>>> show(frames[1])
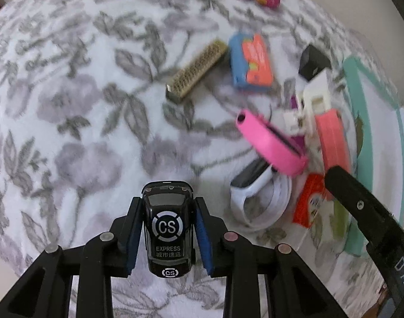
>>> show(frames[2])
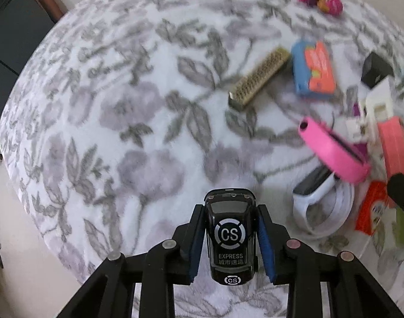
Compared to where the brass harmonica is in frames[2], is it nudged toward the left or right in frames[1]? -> left
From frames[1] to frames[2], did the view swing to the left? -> yes
